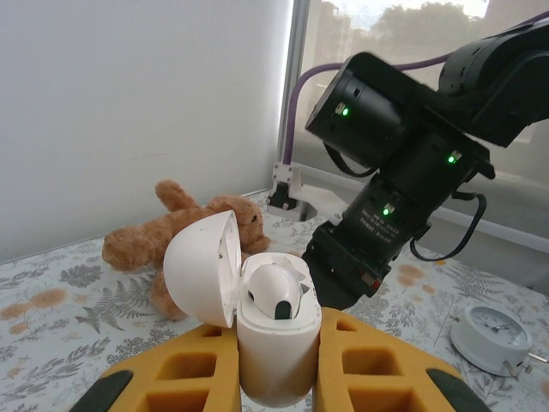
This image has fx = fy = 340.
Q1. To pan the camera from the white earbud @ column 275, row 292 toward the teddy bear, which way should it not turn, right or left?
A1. right

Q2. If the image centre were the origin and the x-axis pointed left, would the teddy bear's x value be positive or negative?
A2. positive

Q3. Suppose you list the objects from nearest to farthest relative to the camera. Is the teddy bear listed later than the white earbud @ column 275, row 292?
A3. yes

